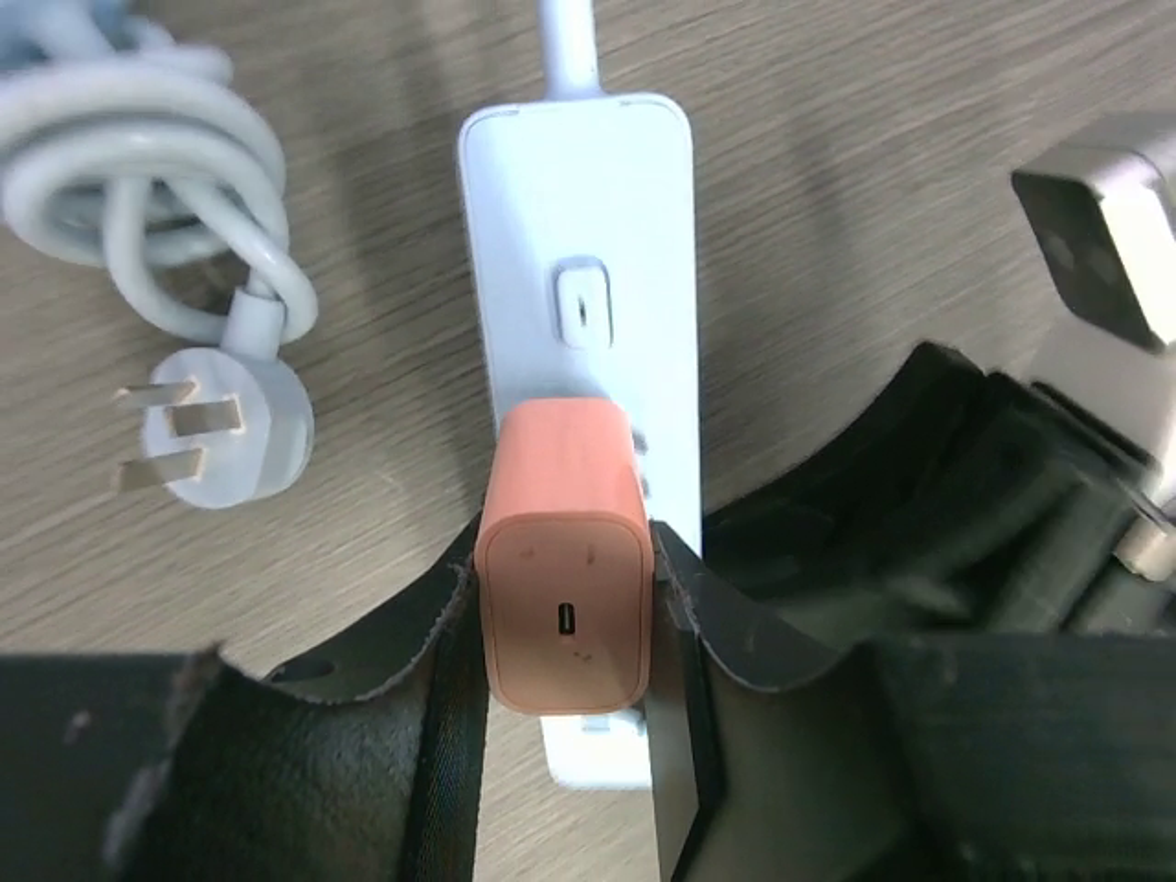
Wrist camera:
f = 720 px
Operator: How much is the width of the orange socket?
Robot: 1.1 in
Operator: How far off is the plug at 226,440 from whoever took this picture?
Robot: 6.0 in
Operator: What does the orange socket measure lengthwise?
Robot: 2.2 in
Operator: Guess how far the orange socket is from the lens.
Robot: 4.3 in
